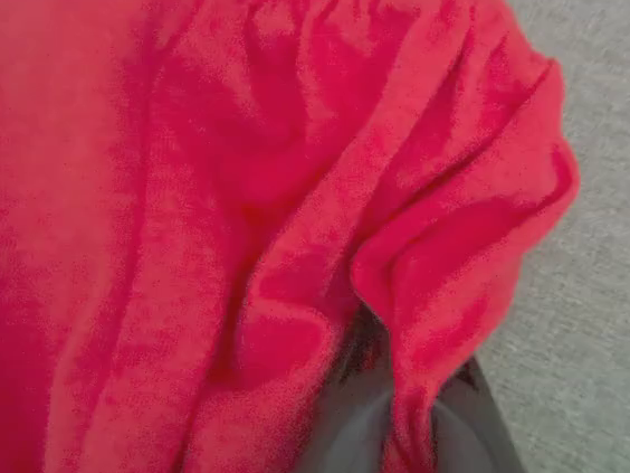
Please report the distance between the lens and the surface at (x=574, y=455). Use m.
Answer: 0.105m
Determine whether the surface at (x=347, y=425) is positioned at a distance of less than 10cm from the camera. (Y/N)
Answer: Y
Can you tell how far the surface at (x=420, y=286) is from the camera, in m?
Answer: 0.093m
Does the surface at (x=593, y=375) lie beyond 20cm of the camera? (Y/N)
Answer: N
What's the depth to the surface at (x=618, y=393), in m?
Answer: 0.106m
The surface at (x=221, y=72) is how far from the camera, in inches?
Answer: 4.4in
